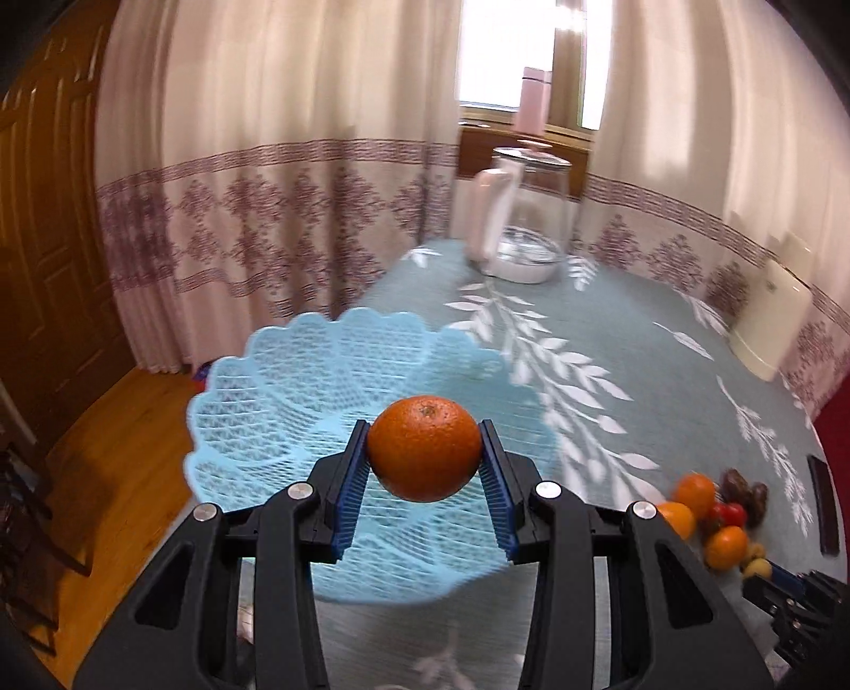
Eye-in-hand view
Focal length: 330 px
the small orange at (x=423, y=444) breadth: 38mm
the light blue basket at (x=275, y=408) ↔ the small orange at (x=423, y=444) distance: 153mm
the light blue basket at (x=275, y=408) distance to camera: 211mm
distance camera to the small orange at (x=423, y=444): 98mm
